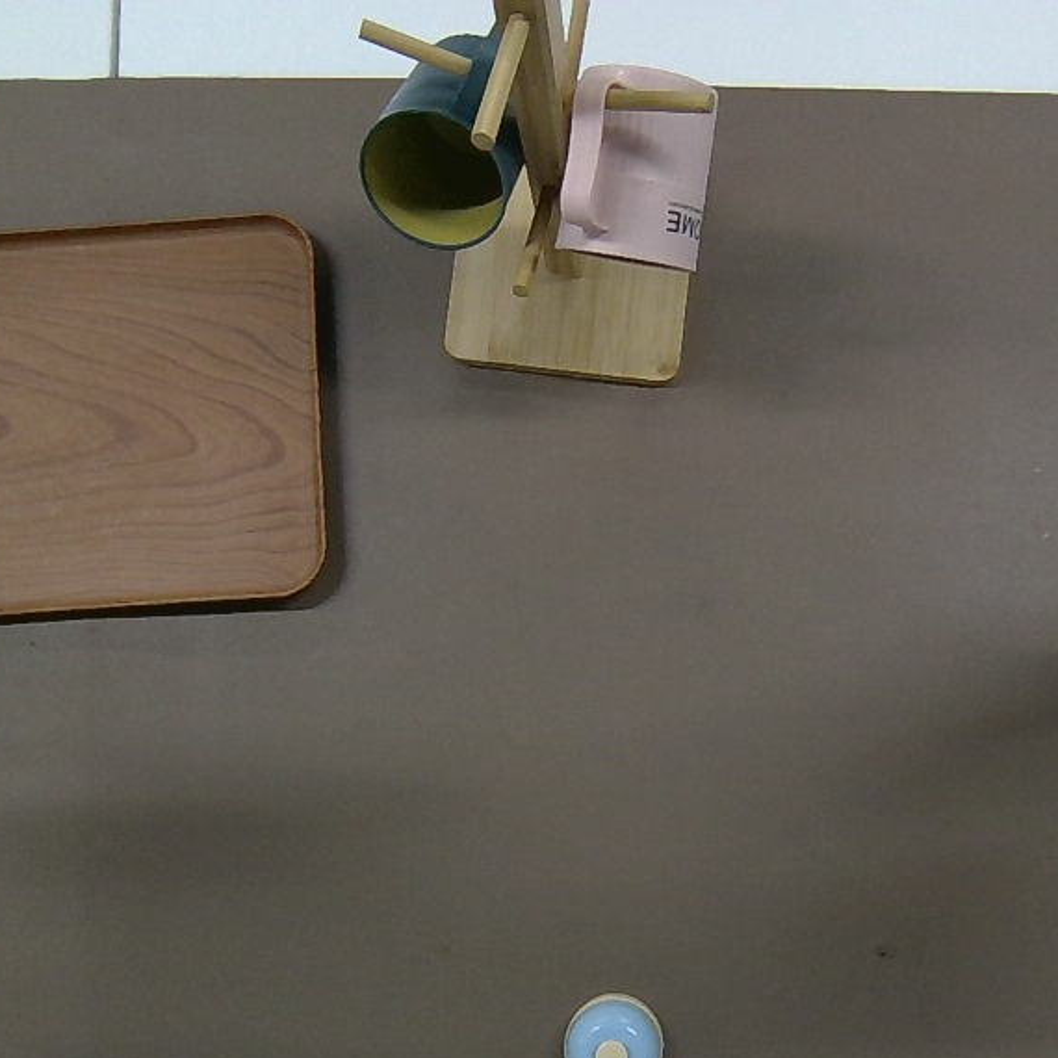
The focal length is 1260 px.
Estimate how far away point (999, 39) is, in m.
0.893
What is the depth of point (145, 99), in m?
0.881
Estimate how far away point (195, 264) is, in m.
0.872
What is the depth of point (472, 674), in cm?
85.2
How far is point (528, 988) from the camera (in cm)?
83.7
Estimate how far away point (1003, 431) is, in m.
0.874
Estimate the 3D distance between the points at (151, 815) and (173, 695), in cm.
8.1
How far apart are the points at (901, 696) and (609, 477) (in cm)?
24.8
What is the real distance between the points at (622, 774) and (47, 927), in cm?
39.1
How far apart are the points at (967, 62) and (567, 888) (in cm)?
64.0
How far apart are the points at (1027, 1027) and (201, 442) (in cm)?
67.8
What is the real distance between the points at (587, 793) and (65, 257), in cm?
51.8
